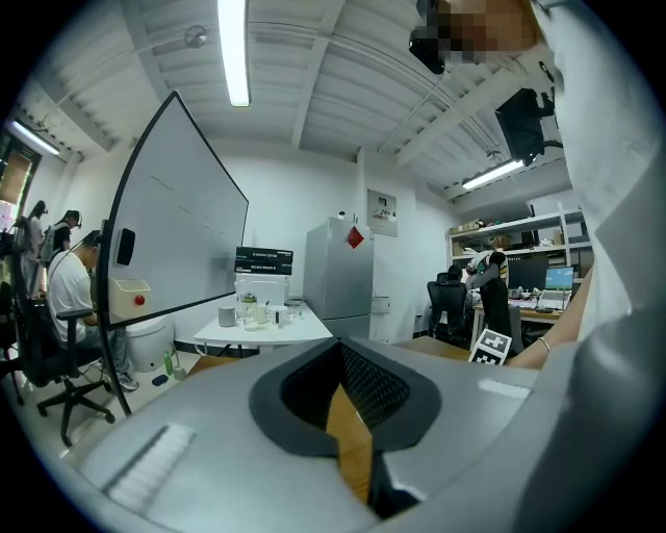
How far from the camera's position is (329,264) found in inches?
49.30

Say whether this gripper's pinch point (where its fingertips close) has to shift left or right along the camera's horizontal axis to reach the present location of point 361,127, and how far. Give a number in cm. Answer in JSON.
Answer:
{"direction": "right", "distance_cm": 34.6}

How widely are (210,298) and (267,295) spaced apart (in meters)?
0.41

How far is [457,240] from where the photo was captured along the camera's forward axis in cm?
260.2

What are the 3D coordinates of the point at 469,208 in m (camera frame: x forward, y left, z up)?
(2.738, -2.982, 1.198)

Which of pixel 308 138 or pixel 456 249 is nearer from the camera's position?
pixel 308 138

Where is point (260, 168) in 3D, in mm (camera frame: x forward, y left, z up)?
(1717, 945, 1210)

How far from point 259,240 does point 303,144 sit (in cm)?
154.8

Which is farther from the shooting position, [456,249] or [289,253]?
[456,249]

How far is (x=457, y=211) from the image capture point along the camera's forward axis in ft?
9.90

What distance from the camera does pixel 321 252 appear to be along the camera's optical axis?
1332 mm

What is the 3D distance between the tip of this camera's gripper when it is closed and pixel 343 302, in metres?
1.23

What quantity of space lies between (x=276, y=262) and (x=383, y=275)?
4.481ft

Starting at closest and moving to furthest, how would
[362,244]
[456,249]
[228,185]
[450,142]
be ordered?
[228,185] → [362,244] → [450,142] → [456,249]

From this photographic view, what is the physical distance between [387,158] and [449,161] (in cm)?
111.0

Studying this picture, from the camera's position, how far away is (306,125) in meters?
1.67

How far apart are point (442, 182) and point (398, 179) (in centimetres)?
138.6

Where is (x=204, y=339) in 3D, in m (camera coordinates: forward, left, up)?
(0.487, 0.524, -0.311)

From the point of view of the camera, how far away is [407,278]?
2044mm

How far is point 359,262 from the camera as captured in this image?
141.0 cm

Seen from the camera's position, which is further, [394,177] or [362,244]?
[394,177]

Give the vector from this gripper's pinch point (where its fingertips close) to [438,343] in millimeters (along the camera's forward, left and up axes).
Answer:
(514, -489, -332)

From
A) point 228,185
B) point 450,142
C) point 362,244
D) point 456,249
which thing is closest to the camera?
point 228,185

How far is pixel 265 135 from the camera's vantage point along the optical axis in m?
1.75

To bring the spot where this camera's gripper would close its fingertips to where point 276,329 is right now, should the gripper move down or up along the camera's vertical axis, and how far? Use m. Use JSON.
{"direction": "down", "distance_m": 0.274}

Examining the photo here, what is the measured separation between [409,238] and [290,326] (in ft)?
6.47

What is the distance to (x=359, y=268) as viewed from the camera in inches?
55.42
